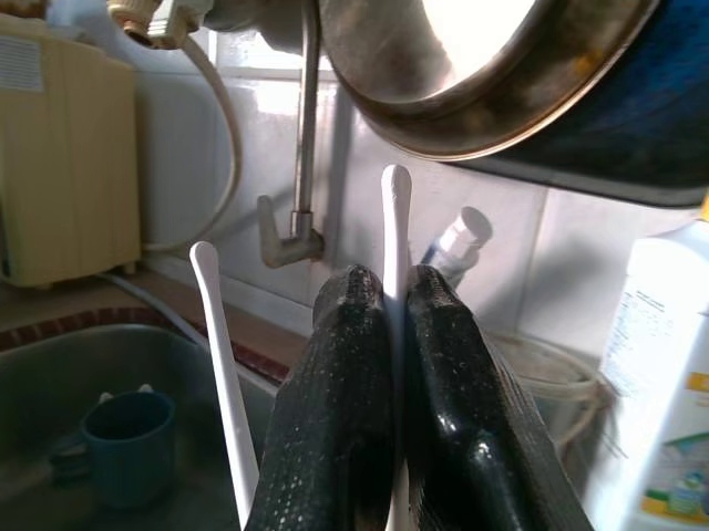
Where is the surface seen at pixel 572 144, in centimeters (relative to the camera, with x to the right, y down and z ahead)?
(14.3, -7.6, 29.4)

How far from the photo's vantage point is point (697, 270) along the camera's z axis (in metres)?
0.233

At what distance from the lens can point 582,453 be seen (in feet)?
0.960

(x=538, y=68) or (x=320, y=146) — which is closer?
(x=538, y=68)

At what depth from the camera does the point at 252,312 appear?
552 mm

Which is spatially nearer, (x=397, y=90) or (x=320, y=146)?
(x=397, y=90)

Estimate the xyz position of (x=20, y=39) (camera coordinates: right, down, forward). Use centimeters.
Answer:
(-33.9, -22.1, 44.9)

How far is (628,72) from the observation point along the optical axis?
0.261 m

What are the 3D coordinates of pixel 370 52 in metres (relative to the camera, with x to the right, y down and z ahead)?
(0.011, -0.157, 0.339)

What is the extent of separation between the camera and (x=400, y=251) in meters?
0.087

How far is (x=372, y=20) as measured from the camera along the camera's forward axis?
1.088ft

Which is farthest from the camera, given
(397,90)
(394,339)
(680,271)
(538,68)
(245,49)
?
(245,49)

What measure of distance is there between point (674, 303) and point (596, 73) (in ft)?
0.450

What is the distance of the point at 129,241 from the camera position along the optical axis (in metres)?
0.603

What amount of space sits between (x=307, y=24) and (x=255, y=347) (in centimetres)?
32.4

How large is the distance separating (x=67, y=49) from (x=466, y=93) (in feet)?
1.477

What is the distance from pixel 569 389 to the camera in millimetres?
275

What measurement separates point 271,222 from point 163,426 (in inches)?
9.00

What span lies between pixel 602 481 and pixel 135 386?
0.471 m

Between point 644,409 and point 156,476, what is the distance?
17.03 inches

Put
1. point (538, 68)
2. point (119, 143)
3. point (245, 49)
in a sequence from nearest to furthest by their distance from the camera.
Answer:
point (538, 68) < point (245, 49) < point (119, 143)

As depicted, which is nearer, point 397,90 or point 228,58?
point 397,90

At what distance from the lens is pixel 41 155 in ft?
1.599
